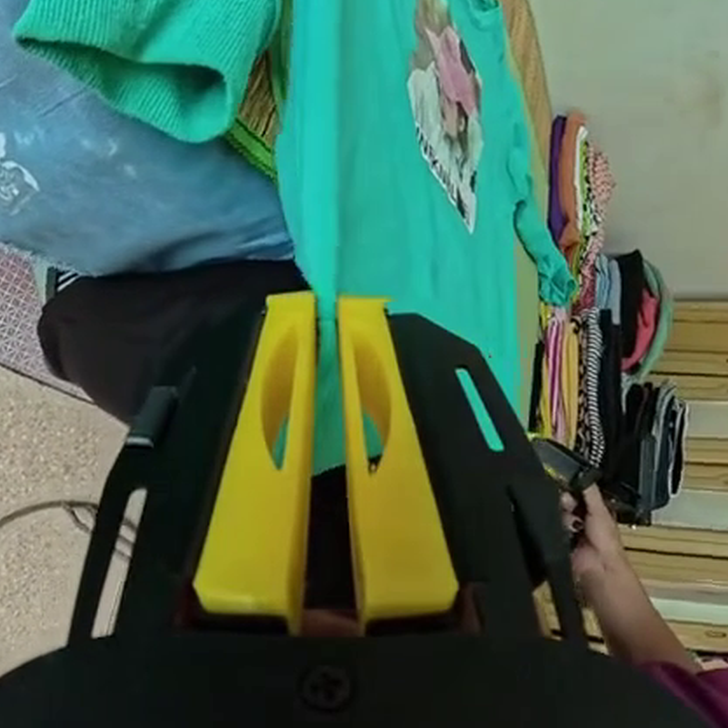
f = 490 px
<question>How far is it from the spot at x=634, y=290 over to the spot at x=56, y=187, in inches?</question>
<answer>91.5 inches</answer>
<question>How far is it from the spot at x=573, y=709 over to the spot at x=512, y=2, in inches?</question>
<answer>57.0 inches</answer>
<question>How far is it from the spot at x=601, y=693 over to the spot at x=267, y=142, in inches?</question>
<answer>11.8 inches</answer>
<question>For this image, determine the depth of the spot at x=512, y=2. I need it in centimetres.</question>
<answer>104.3 centimetres</answer>
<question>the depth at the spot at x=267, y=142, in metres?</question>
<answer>0.275 metres</answer>
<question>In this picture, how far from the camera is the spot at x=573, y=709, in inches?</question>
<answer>1.9 inches</answer>
